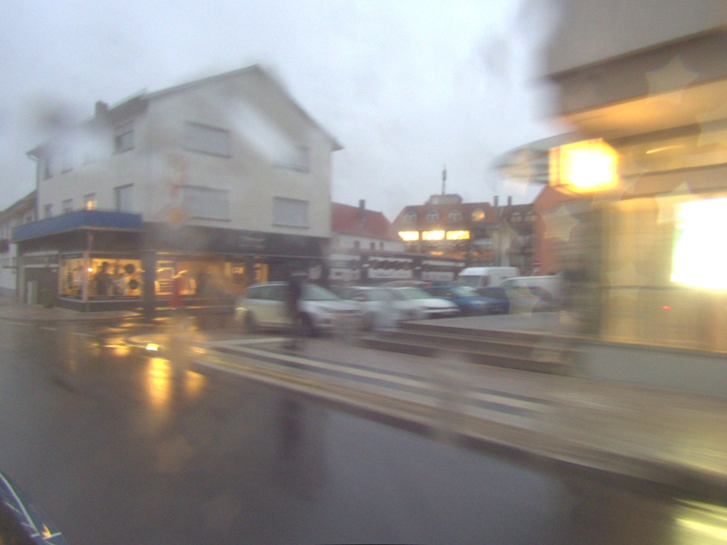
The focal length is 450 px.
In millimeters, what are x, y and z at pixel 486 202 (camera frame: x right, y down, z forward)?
(20458, -11232, 74476)

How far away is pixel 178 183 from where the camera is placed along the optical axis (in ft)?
74.4

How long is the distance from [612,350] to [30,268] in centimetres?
3294

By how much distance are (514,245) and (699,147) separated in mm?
71357

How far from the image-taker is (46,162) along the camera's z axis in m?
31.4

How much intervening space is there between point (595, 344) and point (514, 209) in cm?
7191

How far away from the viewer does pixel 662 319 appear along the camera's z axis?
627 cm

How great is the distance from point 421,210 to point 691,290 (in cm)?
7334

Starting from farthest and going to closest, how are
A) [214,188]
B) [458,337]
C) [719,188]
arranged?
[214,188]
[458,337]
[719,188]

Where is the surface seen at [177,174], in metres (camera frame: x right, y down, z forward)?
(-9.19, -4.72, 22.69)

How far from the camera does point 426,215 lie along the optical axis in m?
77.2

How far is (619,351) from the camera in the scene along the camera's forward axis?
258 inches

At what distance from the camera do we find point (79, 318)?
20.4m

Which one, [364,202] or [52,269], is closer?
[52,269]

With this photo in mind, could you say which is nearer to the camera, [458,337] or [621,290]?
[621,290]

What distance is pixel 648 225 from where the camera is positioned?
6.31 metres

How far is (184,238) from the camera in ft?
75.0

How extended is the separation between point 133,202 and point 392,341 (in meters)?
18.4

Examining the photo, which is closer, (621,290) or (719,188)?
(719,188)

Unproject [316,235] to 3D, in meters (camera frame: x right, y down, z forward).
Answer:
(-2.85, -2.21, 27.84)

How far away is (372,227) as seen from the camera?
63854 millimetres

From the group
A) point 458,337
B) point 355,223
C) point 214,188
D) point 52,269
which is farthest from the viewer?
point 355,223

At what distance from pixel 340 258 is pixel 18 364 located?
90.5 ft
